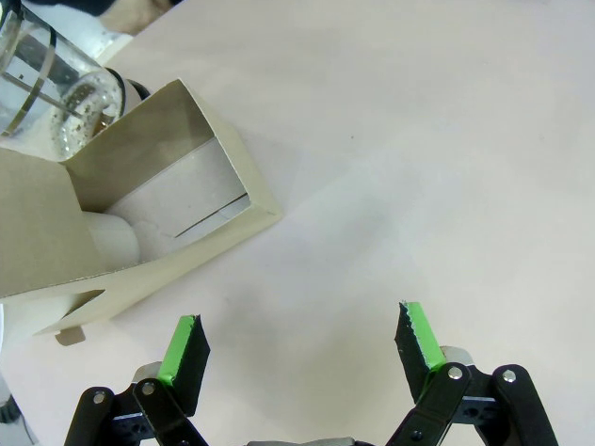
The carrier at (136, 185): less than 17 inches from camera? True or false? True
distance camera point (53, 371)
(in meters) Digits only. 0.261
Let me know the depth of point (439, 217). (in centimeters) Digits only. 23.0
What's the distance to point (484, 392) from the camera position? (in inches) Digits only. 3.2
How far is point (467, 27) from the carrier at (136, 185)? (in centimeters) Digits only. 31.3
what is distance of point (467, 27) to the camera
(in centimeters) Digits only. 23.8
